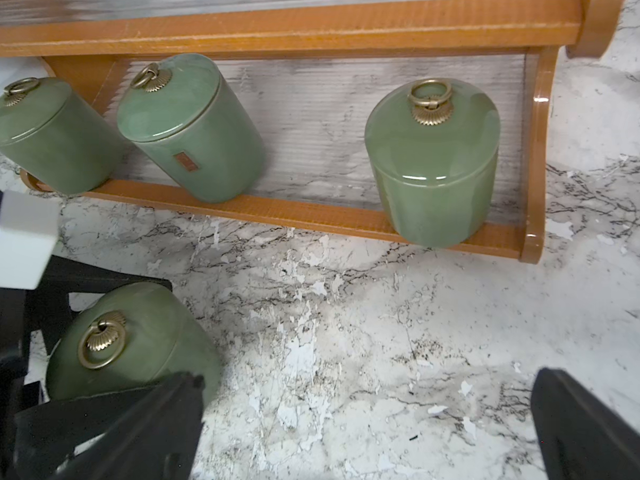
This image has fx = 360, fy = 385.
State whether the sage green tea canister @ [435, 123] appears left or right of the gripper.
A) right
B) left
A)
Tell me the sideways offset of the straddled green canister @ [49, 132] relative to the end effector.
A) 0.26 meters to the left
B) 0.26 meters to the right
A)
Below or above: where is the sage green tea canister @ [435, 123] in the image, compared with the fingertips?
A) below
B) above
B)
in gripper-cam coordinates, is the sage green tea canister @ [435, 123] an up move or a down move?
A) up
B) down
A)
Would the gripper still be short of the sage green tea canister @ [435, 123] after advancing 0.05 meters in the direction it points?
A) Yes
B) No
A)
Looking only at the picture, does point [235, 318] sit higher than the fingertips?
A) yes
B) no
A)
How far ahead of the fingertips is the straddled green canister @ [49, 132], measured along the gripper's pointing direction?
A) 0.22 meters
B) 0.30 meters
A)
